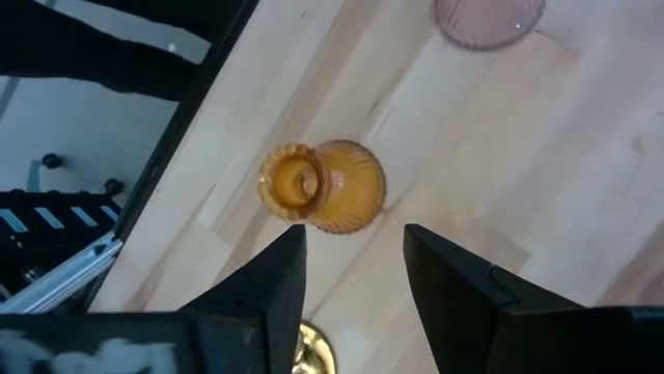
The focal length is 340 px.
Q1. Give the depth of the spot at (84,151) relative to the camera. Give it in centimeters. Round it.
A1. Its depth is about 136 centimeters.

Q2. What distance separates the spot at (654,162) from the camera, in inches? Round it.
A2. It's about 8 inches away.

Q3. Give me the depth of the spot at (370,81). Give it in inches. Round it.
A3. Around 10 inches.

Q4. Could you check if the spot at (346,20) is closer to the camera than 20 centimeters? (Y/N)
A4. N

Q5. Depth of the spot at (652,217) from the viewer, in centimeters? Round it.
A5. It's roughly 19 centimeters from the lens.

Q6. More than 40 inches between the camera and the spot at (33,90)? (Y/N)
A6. Y

